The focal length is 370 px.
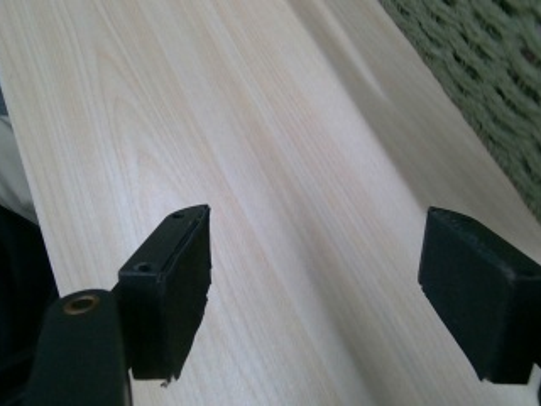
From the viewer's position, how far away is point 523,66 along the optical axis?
130 mm

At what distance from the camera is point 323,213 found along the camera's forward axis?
181 mm

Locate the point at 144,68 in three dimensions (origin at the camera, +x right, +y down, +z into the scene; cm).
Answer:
(-7.7, -8.3, 22.8)

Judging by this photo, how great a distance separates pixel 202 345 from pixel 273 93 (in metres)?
0.136

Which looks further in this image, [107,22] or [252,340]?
[107,22]

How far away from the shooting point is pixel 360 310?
0.542ft

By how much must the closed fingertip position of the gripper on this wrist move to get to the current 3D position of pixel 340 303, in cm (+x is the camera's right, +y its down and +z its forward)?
(2.0, 4.0, 5.5)

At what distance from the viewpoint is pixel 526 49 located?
0.413ft

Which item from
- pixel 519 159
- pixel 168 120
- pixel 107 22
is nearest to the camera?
pixel 519 159

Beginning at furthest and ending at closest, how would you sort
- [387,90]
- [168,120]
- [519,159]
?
[168,120]
[387,90]
[519,159]

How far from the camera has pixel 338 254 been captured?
17.4 cm

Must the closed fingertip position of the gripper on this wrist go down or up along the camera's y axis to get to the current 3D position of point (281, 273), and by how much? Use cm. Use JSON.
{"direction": "down", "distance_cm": 2.7}

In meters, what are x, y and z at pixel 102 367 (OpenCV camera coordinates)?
(-0.024, 0.024, 0.053)

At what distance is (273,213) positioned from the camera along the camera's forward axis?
18.6cm

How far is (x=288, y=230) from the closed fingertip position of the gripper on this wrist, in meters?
0.070

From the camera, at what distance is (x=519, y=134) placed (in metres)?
0.147

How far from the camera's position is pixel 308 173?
0.617 feet

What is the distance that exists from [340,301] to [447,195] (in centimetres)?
7.1

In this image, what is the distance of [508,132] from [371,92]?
0.069 m

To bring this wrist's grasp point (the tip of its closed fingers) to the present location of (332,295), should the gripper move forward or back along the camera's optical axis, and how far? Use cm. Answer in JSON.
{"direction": "forward", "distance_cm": 5.7}

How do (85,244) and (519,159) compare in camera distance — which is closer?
(519,159)

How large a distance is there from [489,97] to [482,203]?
0.048 metres

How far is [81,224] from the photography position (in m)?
0.205

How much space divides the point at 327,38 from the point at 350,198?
97 millimetres

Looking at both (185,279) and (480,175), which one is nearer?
(185,279)

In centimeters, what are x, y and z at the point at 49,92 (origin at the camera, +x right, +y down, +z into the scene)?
(-14.0, -7.1, 23.6)

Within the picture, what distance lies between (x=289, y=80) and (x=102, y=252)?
0.455ft
